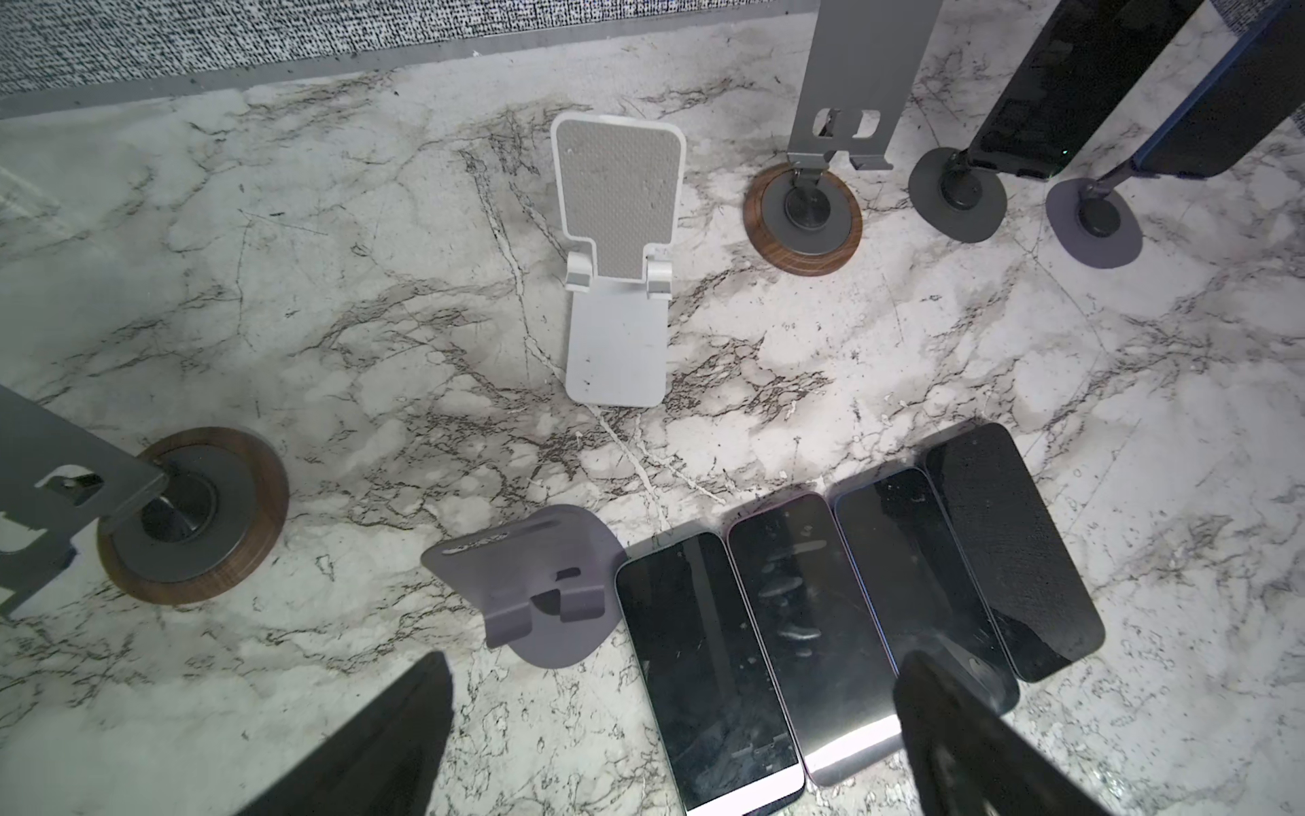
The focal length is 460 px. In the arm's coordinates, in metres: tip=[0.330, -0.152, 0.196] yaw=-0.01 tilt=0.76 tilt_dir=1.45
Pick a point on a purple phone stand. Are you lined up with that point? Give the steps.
Purple phone stand: pixel (532, 570)
Where the gripper would land if lowered straight down: (634, 607)
Error right in the image: about -0.049 m
Error up in the image: about 0.021 m
Image right, in the arm's axes = (cos(yaw), sin(yaw)) = (cos(-0.01), sin(-0.01)) = (1.000, -0.010)
Image up, in the arm's axes = (-sin(yaw), cos(yaw)) = (0.010, 1.000)
Move = error right * image right + error up * image up = -0.049 * (1.000, -0.010) + 0.021 * (0.010, 1.000) = (-0.049, 0.021) m
New position = tip + move = (0.330, -0.152) + (-0.049, 0.021) = (0.281, -0.131) m
Length of the move = sqrt((-0.049)^2 + 0.021^2) = 0.053 m
Lined up (within 0.02 m)? 0.053 >= 0.02, so no
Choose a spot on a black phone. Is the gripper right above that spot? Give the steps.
Black phone: pixel (718, 712)
Where the gripper would land if lowered straight down: (634, 607)
Error right in the image: about 0.049 m
Error up in the image: about -0.053 m
Image right, in the arm's axes = (cos(yaw), sin(yaw)) = (cos(-0.01), sin(-0.01)) = (1.000, -0.010)
Image up, in the arm's axes = (-sin(yaw), cos(yaw)) = (0.010, 1.000)
Move = error right * image right + error up * image up = 0.049 * (1.000, -0.010) + (-0.053) * (0.010, 1.000) = (0.048, -0.053) m
New position = tip + move = (0.330, -0.152) + (0.048, -0.053) = (0.378, -0.205) m
Length of the move = sqrt(0.048^2 + (-0.053)^2) = 0.072 m
Lined up (within 0.02 m)? 0.072 >= 0.02, so no
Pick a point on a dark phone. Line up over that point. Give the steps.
Dark phone: pixel (926, 604)
Where the gripper would land if lowered straight down: (634, 607)
Error right in the image: about 0.183 m
Error up in the image: about -0.001 m
Image right, in the arm's axes = (cos(yaw), sin(yaw)) = (cos(-0.01), sin(-0.01)) = (1.000, -0.010)
Image up, in the arm's axes = (-sin(yaw), cos(yaw)) = (0.010, 1.000)
Move = error right * image right + error up * image up = 0.183 * (1.000, -0.010) + (-0.001) * (0.010, 1.000) = (0.183, -0.003) m
New position = tip + move = (0.330, -0.152) + (0.183, -0.003) = (0.513, -0.155) m
Length of the move = sqrt(0.183^2 + (-0.003)^2) = 0.183 m
Lined up before the move (within 0.02 m)? 0.183 >= 0.02, so no
